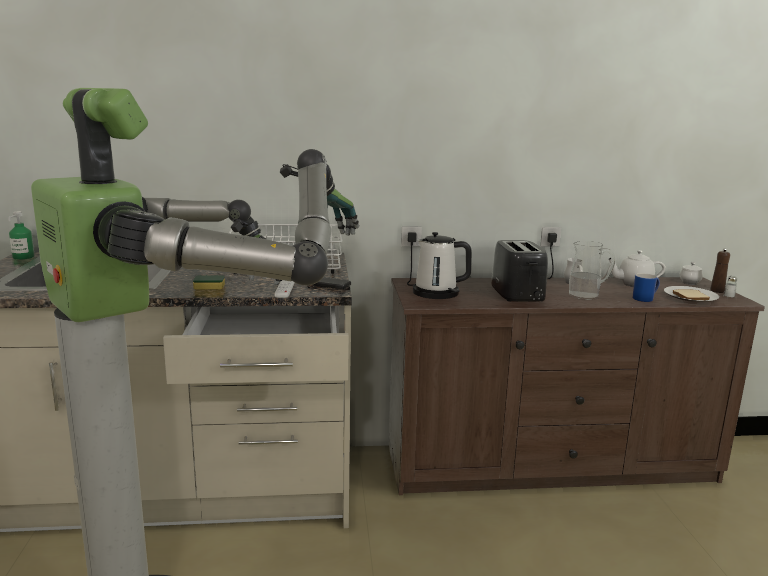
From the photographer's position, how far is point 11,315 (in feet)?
6.679

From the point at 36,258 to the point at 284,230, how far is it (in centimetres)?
94.1

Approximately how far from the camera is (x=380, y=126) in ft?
8.367

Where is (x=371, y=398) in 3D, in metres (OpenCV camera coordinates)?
(-0.056, 0.495, 2.884)

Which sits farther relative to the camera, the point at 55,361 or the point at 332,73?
the point at 332,73

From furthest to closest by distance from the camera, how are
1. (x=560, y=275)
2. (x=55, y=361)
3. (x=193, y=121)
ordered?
(x=560, y=275) > (x=193, y=121) > (x=55, y=361)

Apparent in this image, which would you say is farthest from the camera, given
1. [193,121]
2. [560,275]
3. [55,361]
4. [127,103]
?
[560,275]

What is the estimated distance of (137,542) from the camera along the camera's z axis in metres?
1.687

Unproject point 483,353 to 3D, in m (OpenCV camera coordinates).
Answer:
(0.376, 0.248, 2.433)

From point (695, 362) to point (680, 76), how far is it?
1.154m

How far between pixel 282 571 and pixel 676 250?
208.0cm

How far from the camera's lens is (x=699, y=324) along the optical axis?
2.480 metres

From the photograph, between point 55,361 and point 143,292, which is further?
point 55,361

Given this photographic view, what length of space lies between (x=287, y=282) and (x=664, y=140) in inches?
66.41

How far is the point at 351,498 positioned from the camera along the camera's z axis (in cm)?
256.1

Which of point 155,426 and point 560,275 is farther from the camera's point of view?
point 560,275

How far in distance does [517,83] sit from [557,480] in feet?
5.315

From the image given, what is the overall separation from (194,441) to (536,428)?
4.250 ft

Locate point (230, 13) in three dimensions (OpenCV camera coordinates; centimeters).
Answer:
(-56.8, -101.5, 238.1)

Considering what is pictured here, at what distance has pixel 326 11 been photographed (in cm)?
241.2

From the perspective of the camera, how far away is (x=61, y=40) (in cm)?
235.1

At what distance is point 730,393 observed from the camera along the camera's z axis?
2.582m

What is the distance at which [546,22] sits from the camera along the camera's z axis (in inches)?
98.45
